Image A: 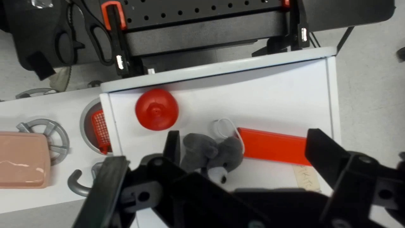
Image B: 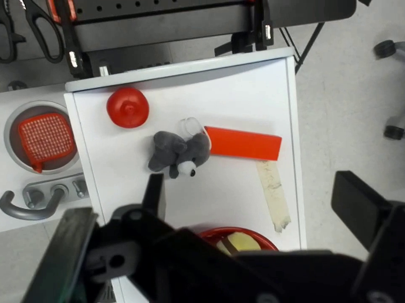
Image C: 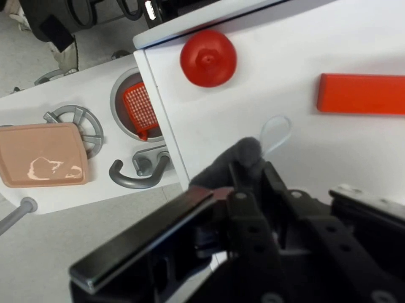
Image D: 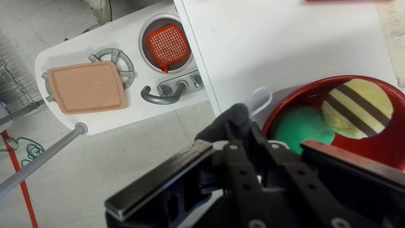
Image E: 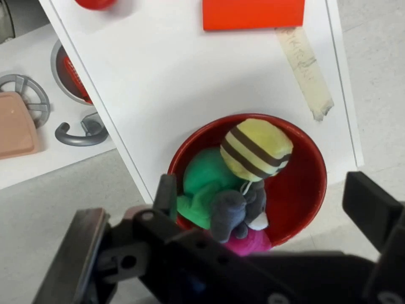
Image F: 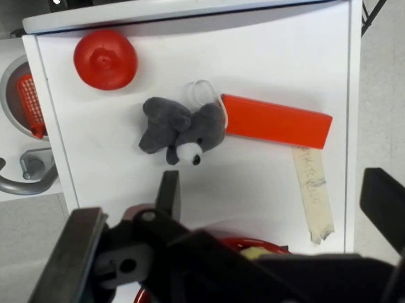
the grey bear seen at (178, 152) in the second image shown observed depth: 31.4cm
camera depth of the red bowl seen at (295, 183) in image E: 33.7cm
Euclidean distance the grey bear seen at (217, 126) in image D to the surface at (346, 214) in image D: 10.2cm
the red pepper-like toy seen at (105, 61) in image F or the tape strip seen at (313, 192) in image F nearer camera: The red pepper-like toy
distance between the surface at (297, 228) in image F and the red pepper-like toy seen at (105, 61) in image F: 22.3cm
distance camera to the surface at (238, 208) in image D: 7.6cm
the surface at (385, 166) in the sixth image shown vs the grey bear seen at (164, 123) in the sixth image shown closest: The grey bear seen at (164, 123) in the sixth image shown
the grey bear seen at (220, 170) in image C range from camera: 16.9cm
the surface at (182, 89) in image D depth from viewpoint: 63.1cm
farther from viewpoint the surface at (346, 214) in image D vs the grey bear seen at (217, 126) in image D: The grey bear seen at (217, 126) in image D
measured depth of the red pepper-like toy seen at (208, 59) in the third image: 20.8cm
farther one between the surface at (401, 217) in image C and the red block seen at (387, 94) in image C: The red block seen at (387, 94) in image C
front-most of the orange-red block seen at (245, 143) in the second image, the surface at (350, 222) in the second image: The surface at (350, 222) in the second image
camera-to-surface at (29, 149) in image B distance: 67.0cm
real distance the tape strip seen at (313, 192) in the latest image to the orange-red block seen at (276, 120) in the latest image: 8.3cm
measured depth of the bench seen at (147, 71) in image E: 31.0cm
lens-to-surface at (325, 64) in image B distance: 124.8cm
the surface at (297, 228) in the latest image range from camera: 31.3cm
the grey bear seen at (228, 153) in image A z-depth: 22.3cm
